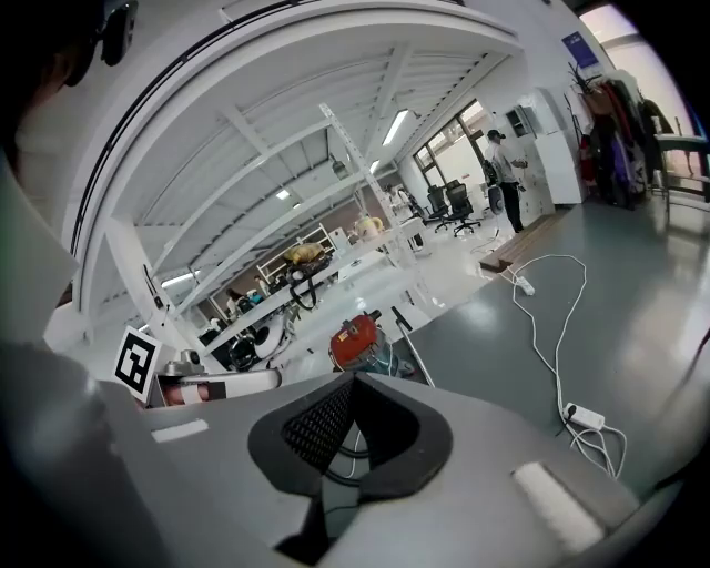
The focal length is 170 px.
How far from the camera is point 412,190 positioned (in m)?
5.039

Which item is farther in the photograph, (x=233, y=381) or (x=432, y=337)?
(x=432, y=337)

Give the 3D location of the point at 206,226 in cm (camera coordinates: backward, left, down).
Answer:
(-110.5, 127.0, -52.6)

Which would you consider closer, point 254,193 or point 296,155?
point 296,155

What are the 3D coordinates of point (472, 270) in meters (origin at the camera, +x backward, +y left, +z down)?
(-2.077, -1.646, -0.256)

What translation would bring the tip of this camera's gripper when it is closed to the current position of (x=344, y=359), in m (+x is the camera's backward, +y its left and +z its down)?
(-0.696, 0.048, 0.309)

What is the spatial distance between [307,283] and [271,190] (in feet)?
3.375

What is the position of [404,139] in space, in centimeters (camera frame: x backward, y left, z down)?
(-399.2, -149.1, -454.6)

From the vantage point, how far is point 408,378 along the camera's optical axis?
91.5cm

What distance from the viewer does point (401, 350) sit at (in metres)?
1.152

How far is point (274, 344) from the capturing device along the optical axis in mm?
1259

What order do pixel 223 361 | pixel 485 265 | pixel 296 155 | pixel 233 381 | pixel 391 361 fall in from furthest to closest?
pixel 485 265, pixel 223 361, pixel 296 155, pixel 391 361, pixel 233 381

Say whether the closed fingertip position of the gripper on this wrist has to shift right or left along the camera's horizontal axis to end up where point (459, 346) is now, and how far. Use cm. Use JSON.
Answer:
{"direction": "right", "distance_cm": 64.6}

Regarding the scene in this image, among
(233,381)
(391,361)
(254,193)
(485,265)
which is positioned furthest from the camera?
(485,265)

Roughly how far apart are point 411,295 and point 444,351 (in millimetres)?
961

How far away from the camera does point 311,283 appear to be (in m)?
1.065

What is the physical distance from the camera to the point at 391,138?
283.3 centimetres

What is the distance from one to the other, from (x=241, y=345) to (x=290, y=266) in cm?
101.0

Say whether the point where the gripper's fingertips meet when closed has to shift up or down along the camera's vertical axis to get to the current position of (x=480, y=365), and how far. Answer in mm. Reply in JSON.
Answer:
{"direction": "down", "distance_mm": 357}

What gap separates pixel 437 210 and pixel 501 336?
4.690 metres

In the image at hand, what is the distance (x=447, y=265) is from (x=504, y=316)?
1.946 meters

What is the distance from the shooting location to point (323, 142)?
104.2 centimetres

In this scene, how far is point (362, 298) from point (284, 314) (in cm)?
77.9

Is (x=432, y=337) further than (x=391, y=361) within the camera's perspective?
Yes

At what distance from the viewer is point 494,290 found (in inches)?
42.30

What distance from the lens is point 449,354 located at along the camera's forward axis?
0.895m

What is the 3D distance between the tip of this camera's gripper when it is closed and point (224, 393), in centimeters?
13.8
